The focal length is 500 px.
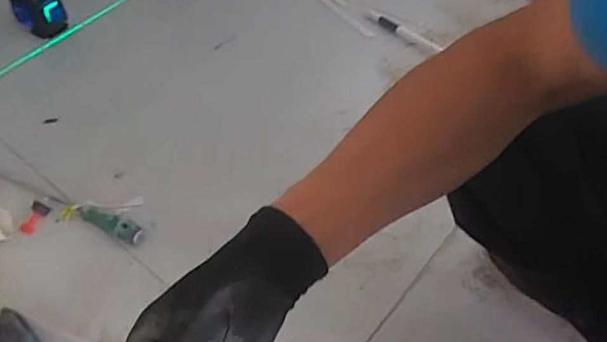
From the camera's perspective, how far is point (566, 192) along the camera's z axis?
471mm

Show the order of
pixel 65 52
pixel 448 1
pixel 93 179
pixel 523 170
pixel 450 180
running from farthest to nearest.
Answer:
pixel 448 1 → pixel 65 52 → pixel 93 179 → pixel 523 170 → pixel 450 180

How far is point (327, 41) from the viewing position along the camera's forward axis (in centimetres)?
105.3

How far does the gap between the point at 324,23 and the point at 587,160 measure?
71.6cm

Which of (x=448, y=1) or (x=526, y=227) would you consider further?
(x=448, y=1)

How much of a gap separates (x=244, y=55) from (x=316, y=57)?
0.490 ft

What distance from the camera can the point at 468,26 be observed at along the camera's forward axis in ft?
3.580

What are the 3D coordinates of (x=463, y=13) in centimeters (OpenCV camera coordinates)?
(33.2, -33.1, 111.6)

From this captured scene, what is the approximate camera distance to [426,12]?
113.7 centimetres

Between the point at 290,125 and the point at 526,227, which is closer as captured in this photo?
the point at 526,227

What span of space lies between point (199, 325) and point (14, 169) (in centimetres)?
69.8

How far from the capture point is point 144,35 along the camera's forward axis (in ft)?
3.295

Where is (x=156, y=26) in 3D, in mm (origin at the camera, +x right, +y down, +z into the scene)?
(-304, -296, 1013)

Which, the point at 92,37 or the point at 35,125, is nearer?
the point at 35,125

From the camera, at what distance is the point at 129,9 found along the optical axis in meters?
1.010

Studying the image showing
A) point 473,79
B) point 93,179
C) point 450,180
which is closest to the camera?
point 473,79

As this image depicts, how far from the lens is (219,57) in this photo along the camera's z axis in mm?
1031

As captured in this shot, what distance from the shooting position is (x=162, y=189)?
2.703 ft

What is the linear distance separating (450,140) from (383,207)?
2.43 inches

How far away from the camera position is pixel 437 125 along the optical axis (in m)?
0.333

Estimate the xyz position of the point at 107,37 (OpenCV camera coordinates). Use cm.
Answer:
(-39.6, -26.9, 98.2)

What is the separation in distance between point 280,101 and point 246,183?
7.98 inches
